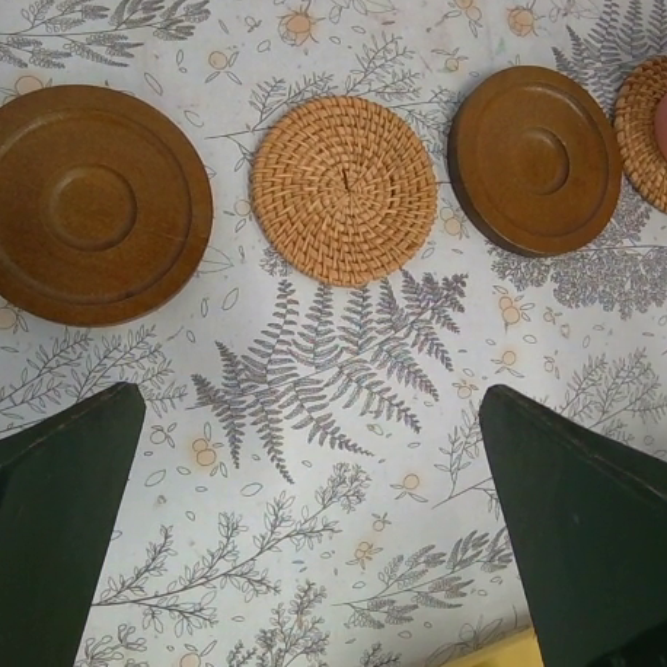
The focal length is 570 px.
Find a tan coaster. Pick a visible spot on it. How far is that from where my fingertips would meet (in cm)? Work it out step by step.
Where the fingertips would meet: at (309, 396), depth ~ 14.9 cm
Tan coaster: at (344, 182), depth ~ 29.0 cm
Forward = object depth - fingertip depth = 29.0 - 14.9 = 14.1 cm
Right of the fingertips ~ 1.4 cm
Down from the fingertips ~ -9.2 cm
Total distance = sqrt(forward**2 + right**2 + down**2) = sqrt(14.1**2 + 1.4**2 + (-9.2)**2) = 16.9 cm
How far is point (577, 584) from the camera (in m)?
0.096
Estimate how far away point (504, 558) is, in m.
0.305
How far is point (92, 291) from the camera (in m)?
0.250
